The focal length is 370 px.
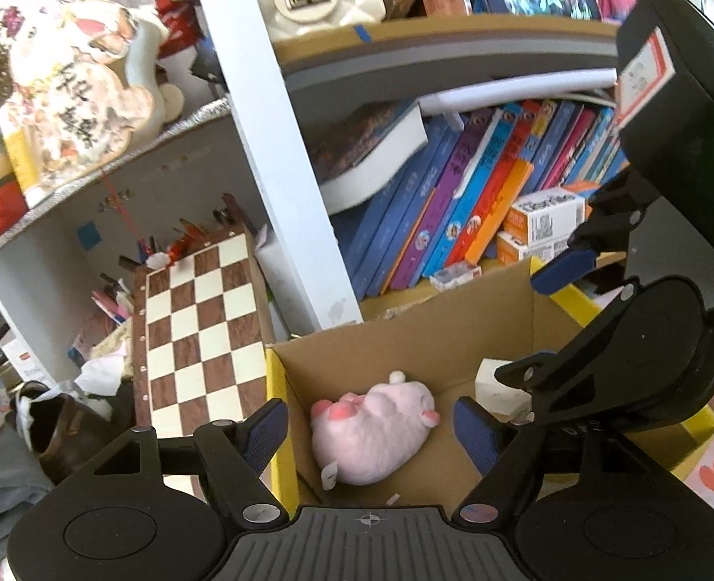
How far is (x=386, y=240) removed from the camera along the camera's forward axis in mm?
414

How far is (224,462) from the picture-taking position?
7.6cm

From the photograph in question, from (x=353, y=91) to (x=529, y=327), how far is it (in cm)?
41.3

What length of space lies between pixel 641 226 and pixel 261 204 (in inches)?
20.49

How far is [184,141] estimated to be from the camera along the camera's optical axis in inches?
19.68

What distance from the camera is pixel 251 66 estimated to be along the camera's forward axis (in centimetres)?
22.7

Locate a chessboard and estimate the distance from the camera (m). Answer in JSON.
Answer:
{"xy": [202, 335], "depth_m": 0.321}

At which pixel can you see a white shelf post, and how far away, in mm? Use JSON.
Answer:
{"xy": [281, 160], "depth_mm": 267}

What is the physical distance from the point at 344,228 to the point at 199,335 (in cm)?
19.3

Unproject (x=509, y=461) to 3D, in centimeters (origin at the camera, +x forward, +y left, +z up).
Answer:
(7.4, -3.5, -3.9)

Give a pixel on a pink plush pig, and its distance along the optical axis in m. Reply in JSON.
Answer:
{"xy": [371, 437], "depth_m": 0.248}

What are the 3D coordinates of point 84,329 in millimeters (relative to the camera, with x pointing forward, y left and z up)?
(465, 429, -53)

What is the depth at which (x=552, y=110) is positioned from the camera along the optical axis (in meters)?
0.371

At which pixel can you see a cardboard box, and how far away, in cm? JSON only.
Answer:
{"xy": [406, 350], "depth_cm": 30.8}

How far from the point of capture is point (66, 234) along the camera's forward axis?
48.9cm

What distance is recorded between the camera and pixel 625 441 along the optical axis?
7.1 centimetres

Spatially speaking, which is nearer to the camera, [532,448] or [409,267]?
[532,448]

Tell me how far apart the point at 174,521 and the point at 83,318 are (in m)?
0.595

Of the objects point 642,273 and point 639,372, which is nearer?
point 639,372

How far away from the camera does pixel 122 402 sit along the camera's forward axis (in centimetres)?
34.7

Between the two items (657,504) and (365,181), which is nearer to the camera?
(657,504)
